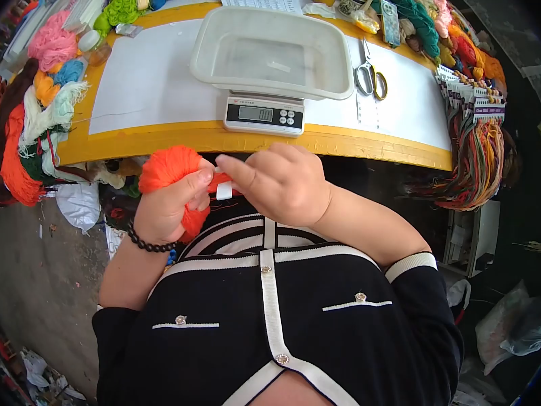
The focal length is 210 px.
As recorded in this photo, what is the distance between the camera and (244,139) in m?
0.394

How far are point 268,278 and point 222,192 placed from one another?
105 millimetres

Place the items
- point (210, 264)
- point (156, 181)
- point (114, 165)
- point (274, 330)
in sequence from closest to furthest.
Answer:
point (274, 330), point (156, 181), point (210, 264), point (114, 165)

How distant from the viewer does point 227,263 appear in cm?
24.2

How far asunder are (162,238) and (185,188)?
0.071m

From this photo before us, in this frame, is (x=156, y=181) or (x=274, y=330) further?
(x=156, y=181)

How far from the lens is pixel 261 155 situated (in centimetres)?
19.5

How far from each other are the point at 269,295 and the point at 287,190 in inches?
4.37

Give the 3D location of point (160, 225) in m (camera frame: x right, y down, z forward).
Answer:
(-0.119, 0.025, 0.206)

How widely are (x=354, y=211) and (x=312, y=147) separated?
0.201m

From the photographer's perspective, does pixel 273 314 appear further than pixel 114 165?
No

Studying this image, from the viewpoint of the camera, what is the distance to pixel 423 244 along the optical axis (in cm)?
26.5

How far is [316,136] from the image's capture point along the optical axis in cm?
41.7

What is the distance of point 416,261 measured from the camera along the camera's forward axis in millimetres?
240

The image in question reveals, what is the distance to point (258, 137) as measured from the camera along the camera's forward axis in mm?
399

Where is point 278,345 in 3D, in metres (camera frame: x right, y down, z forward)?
(0.009, 0.134, 0.164)

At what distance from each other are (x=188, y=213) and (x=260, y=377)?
0.195 metres

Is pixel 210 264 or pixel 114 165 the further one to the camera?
pixel 114 165

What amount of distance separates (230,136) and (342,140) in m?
0.237

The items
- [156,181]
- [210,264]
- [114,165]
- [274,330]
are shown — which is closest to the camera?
[274,330]

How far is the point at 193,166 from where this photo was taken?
220 mm

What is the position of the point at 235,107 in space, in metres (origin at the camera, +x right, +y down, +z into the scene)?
(-0.064, -0.180, 0.364)

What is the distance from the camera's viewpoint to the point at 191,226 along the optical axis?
0.832 ft
